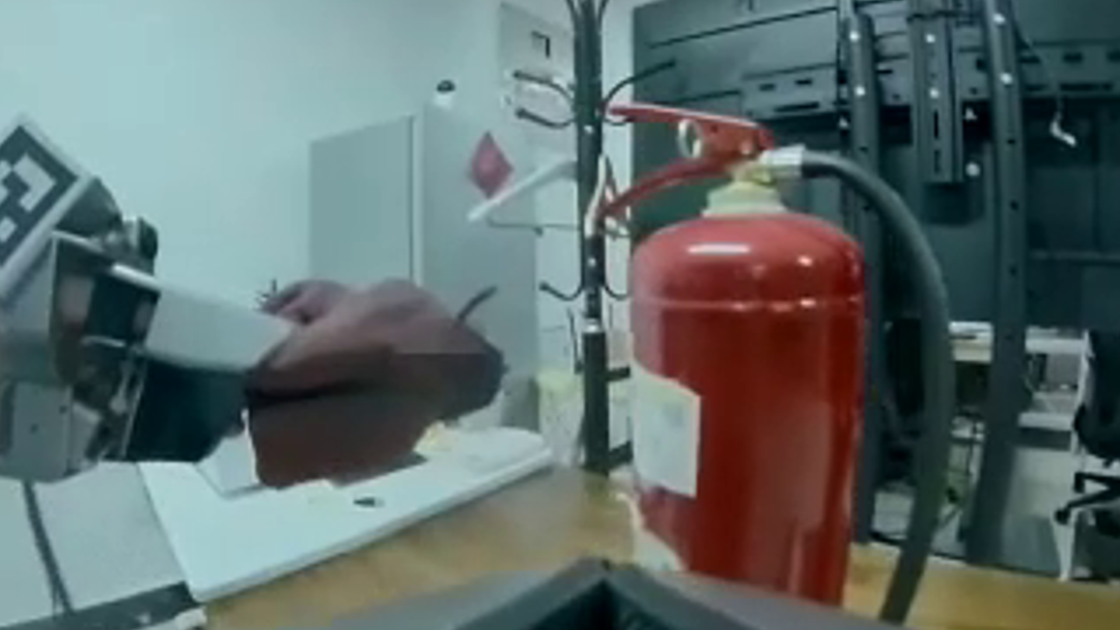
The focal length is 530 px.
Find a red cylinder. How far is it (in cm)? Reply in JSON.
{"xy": [747, 306], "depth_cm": 22.8}
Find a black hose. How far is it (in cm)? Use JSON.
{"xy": [929, 474], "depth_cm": 22.2}
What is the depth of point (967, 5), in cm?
70.2
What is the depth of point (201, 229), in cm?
136.7
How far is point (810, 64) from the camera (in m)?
0.845
